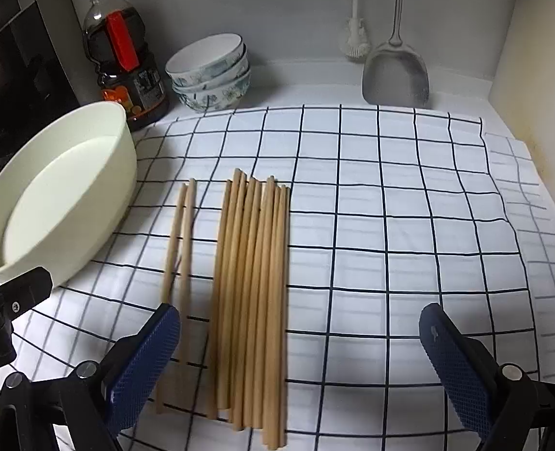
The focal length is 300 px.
Q1. Straight-line distance, the point at (x=70, y=286) to the point at (x=296, y=317)? (in mm) Just the number.
A1. 246

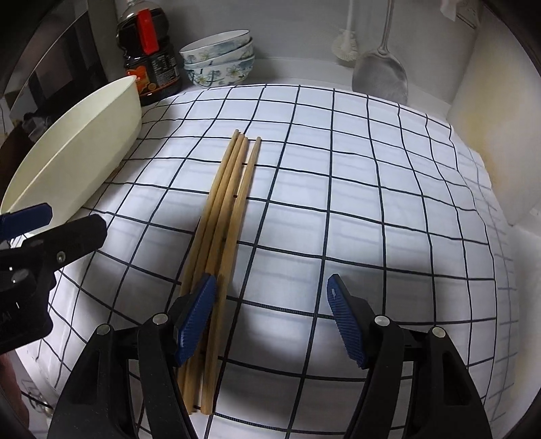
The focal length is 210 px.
Q2. Straight-line distance, the point at (x=301, y=315) to the point at (x=265, y=93)? (in mm) Just the number.
A2. 258

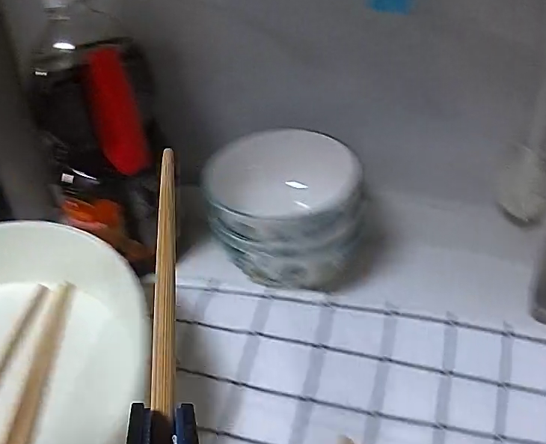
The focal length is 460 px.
Q3. Straight-line distance, the point at (x=434, y=338) to the point at (x=280, y=219)? (in mm) Just the number.
A3. 139

